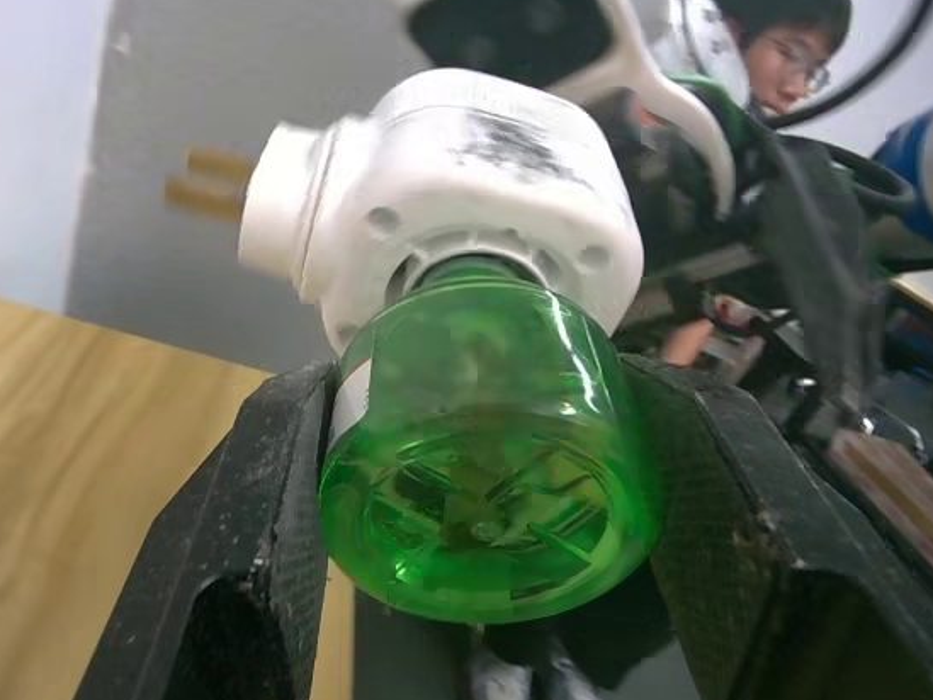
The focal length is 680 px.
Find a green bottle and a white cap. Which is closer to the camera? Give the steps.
Green bottle: pixel (493, 491), depth ≈ 8.1 cm
White cap: pixel (277, 216), depth ≈ 11.6 cm
Comparison: 8.1 < 11.6
Closer to the camera: green bottle
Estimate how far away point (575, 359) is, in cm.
8.2
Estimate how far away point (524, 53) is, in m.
0.153
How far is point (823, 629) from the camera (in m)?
0.059
